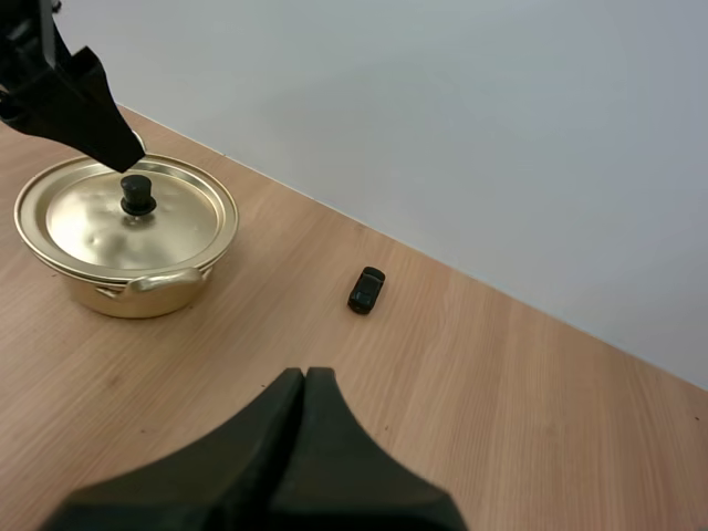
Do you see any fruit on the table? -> No, there is no fruit on the table.
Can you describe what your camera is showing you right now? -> I see a wood-grain surface against a plain, pale wall, with a shiny gold-coloured pot and a small black toy car resting on it. Black gripper fingers reach in from the bottom edge, and another black mechanical part hangs over the pot at the upper left.
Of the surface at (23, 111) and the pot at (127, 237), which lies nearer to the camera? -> The surface at (23, 111).
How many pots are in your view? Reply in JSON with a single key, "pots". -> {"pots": 1}
